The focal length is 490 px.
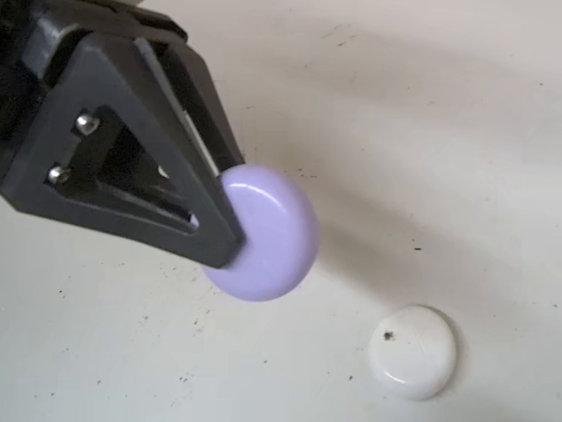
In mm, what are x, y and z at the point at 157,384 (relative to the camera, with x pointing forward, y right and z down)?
(328, -72, 100)

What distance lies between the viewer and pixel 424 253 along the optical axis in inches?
12.76

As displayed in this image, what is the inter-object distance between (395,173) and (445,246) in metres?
0.074

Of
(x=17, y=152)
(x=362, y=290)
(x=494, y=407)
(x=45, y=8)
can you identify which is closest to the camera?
(x=45, y=8)

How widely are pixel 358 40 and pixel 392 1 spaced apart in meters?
0.070

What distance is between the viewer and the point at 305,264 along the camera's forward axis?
182 millimetres

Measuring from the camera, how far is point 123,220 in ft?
0.625

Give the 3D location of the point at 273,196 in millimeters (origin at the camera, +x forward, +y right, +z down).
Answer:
(179, -1, -5)

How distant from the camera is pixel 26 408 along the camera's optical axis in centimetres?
34.9

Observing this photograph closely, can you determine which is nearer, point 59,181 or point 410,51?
point 59,181

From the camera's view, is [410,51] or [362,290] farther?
[410,51]

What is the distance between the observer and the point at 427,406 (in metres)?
0.267

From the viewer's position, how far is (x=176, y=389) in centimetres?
32.2

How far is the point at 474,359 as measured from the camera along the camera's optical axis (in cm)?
27.3

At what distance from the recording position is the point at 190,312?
0.353 metres

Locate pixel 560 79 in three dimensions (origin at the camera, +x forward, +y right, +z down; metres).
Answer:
(0.383, 0.239, -0.104)

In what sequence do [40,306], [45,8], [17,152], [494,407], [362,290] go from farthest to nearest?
[40,306], [362,290], [494,407], [17,152], [45,8]

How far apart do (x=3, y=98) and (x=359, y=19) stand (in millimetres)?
407

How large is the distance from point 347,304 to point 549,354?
125 millimetres

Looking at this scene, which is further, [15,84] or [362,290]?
[362,290]

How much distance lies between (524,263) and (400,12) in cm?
30.9

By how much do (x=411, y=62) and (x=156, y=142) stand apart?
338 millimetres

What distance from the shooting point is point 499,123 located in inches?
14.66
